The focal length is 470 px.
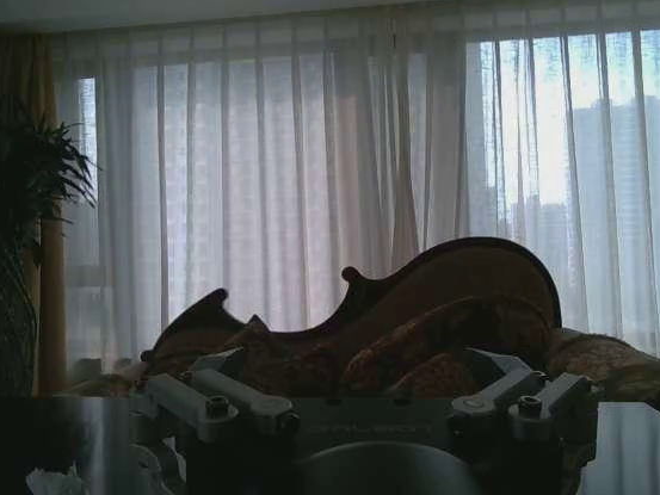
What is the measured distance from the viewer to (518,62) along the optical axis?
242.3 centimetres

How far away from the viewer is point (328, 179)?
2.495m

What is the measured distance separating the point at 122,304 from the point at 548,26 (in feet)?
8.974

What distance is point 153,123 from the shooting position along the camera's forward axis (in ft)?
8.561

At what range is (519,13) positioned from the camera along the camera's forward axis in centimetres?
242.5

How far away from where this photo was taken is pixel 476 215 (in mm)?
2420

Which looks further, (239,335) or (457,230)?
(457,230)

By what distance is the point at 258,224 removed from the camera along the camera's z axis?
2.528 m

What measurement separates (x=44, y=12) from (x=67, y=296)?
148.1 cm

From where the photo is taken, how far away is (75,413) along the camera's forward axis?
61.9 cm

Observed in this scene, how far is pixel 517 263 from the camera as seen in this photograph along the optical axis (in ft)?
5.769

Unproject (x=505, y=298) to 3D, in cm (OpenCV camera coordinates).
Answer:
(59.1, 17.3, 156.0)

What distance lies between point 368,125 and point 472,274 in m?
1.084

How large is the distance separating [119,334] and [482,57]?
8.141 feet

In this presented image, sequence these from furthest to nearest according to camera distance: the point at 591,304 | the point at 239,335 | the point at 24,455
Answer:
the point at 591,304
the point at 239,335
the point at 24,455

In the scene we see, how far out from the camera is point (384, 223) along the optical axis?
246.0 cm

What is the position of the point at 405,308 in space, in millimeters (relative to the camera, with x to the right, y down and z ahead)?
(290, 234, 1791)

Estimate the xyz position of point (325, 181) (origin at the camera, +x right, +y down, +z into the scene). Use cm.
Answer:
(-2.4, -35.0, 249.6)

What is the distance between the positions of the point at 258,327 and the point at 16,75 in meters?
2.119

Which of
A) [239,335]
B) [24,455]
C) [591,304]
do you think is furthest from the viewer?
[591,304]

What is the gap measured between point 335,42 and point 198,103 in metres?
0.821

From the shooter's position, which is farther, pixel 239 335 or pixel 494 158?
pixel 494 158
